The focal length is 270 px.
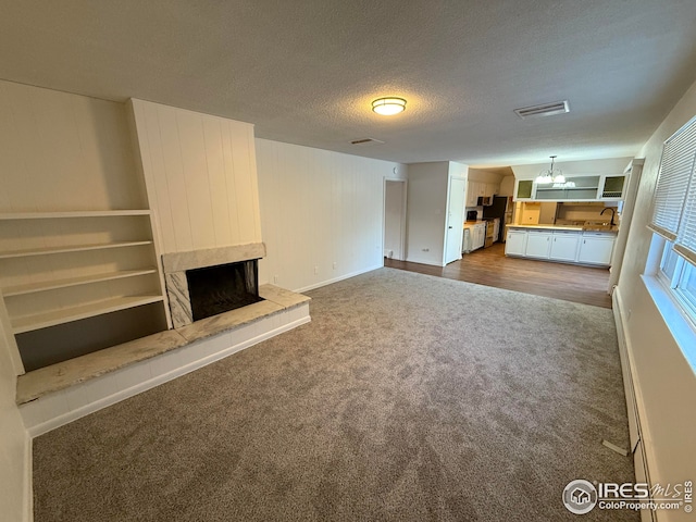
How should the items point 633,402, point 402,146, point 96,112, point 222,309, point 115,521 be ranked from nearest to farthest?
point 115,521 < point 633,402 < point 96,112 < point 222,309 < point 402,146

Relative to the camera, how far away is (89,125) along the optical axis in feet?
7.78

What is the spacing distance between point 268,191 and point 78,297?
7.95 ft

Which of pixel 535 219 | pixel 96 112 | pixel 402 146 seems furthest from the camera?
pixel 535 219

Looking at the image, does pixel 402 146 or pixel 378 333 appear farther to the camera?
pixel 402 146

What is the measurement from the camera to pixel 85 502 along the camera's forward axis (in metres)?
1.46

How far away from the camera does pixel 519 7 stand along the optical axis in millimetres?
1214

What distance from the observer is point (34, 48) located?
5.21 ft

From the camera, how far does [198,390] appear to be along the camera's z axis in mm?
2322

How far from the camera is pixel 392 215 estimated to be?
7.15 meters

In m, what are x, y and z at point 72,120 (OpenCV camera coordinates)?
(-2.33, -1.19, 2.29)

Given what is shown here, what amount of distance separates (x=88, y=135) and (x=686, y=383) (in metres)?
4.34

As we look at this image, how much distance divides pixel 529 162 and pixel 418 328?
5.50m

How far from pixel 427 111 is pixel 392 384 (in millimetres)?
2568

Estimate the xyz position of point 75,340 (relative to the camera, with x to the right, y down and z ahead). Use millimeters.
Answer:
(-2500, 733, 2492)

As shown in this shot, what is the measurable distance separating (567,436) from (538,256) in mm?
6468

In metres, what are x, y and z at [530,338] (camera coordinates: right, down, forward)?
(2.12, 0.90, 3.16)

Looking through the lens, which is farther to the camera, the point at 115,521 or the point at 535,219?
the point at 535,219

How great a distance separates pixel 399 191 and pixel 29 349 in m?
6.62

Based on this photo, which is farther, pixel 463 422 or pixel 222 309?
pixel 222 309

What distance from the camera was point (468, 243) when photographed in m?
8.02

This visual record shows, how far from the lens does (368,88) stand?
2105mm

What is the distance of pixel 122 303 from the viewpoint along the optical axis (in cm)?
252
